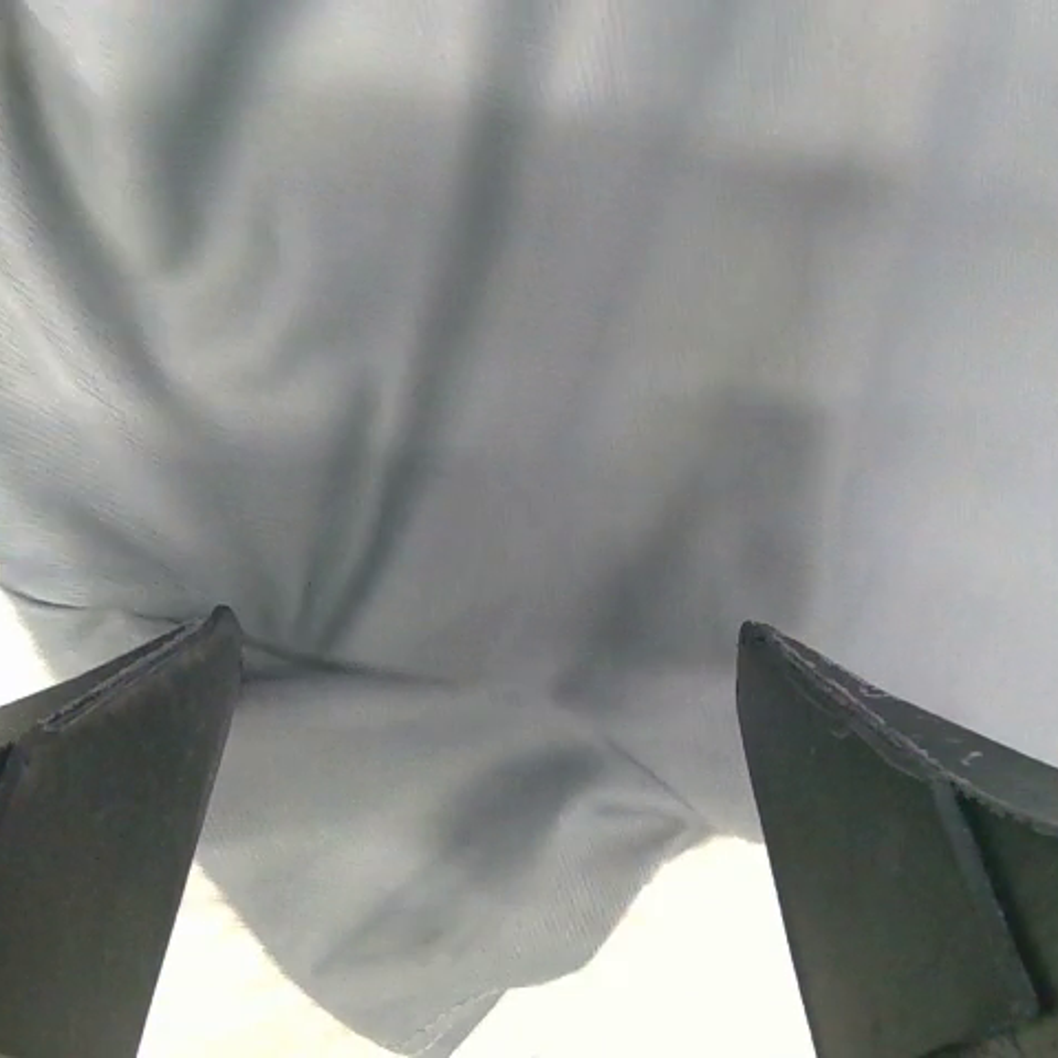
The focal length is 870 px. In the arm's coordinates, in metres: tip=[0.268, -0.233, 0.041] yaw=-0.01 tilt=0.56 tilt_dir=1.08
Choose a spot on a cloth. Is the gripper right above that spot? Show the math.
Cloth: at (510, 347)
Where the gripper would land: (451, 569)
Gap right in the image ≈ 0.012 m
Gap up in the image ≈ 0.045 m
Image right, in the arm's axes = (cos(yaw), sin(yaw)) = (cos(-0.01), sin(-0.01)) = (1.000, -0.010)
Image up, in the arm's axes = (-sin(yaw), cos(yaw)) = (0.010, 1.000)
Move = gap right × image right + gap up × image up = 0.012 × (1.000, -0.010) + 0.045 × (0.010, 1.000) = (0.012, 0.045) m
New position = tip + move = (0.268, -0.233) + (0.012, 0.045) = (0.280, -0.188) m
Distance to move = √(0.012² + 0.045²) = 0.047 m
Lined up (within 0.02 m)? 0.047 ≥ 0.02, so no
